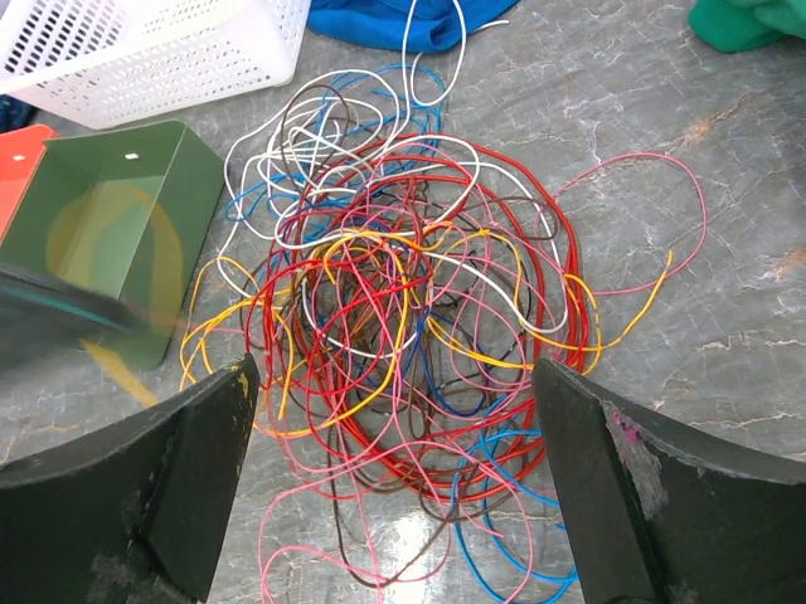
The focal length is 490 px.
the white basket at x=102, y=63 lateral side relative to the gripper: left
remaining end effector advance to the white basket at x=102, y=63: 0.336 m
